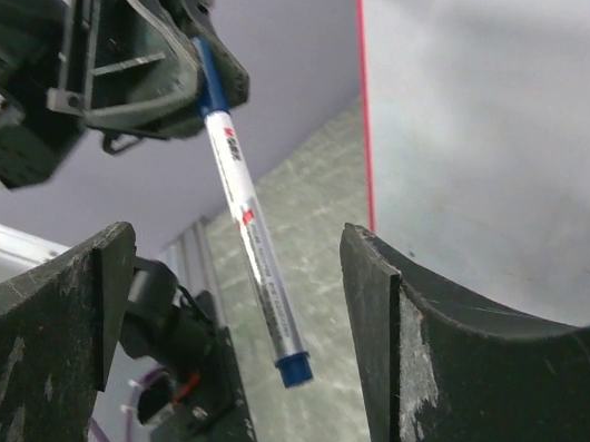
Someone sharing the camera's viewpoint is told to glance toward the whiteboard at (x=541, y=10). With 12 o'clock straight ahead, should they glance nearer 3 o'clock or 9 o'clock?
(1) 3 o'clock
(2) 9 o'clock
1
Turning the image 90 degrees clockwise, in which half would the whiteboard at (x=541, y=10) land, top or bottom?
(1) top
(2) bottom
2
